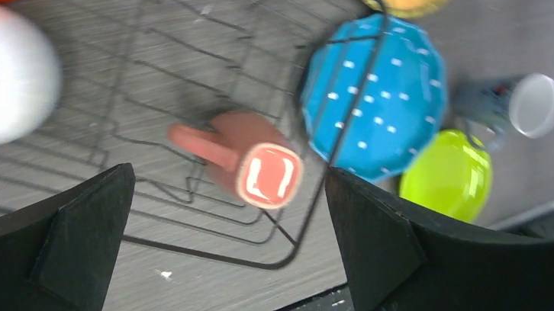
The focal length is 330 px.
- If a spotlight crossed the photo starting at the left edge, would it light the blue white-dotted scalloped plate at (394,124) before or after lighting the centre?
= after
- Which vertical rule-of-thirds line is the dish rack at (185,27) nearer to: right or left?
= left
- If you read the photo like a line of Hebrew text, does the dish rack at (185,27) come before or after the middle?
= after
